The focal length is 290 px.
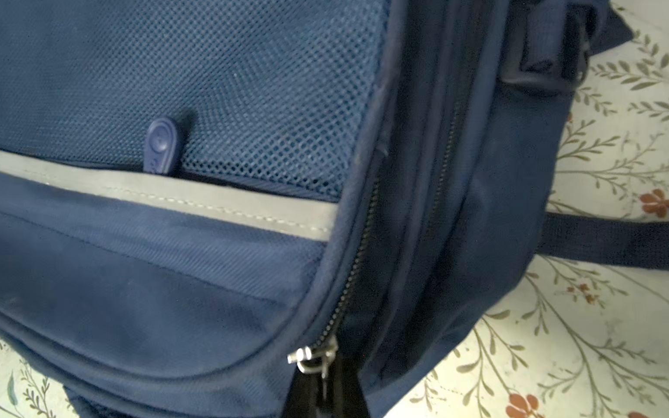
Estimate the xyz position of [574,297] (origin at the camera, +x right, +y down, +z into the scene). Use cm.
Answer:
(13.1, 4.5, 16.4)

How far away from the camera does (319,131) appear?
0.236ft

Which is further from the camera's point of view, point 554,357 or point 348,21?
point 554,357

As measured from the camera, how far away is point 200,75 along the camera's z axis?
0.288 feet

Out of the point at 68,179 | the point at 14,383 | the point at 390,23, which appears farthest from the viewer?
the point at 14,383

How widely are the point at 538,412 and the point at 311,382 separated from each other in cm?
15.3

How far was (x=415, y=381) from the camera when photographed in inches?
5.91

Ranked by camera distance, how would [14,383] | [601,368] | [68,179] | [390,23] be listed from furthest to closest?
[14,383]
[601,368]
[68,179]
[390,23]

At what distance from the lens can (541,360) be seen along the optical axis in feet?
0.54

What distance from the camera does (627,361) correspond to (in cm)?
15.5

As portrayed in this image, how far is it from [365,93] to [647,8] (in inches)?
8.75

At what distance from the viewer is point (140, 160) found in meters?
0.09

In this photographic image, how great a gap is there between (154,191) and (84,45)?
0.232 feet

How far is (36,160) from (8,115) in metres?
0.04

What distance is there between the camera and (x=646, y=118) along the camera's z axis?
0.17 metres

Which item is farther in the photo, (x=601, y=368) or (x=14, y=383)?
(x=14, y=383)

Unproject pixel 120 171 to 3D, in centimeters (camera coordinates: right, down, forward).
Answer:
(-7.1, -1.2, 9.5)

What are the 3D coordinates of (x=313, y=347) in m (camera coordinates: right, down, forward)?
(-0.006, 0.036, 0.081)

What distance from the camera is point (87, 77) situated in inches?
4.23

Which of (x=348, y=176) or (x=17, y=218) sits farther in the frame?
(x=17, y=218)

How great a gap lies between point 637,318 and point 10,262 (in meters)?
0.30

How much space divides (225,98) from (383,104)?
1.81 inches

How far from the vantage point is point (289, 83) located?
7.5 cm
